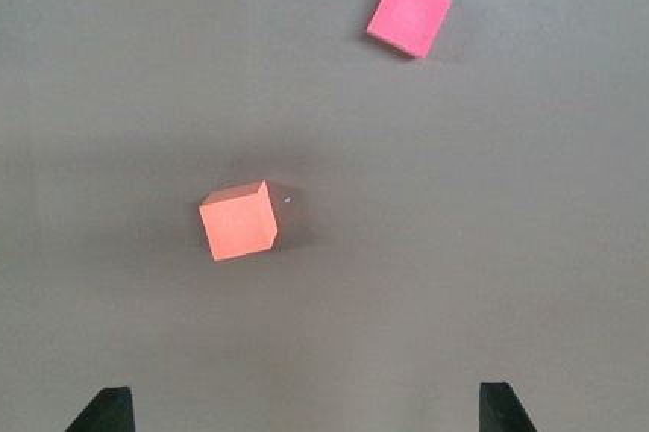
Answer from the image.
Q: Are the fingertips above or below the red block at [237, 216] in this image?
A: below
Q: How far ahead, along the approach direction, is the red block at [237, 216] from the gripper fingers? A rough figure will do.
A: 43 cm
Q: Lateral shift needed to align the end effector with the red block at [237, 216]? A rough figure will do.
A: left: 9 cm
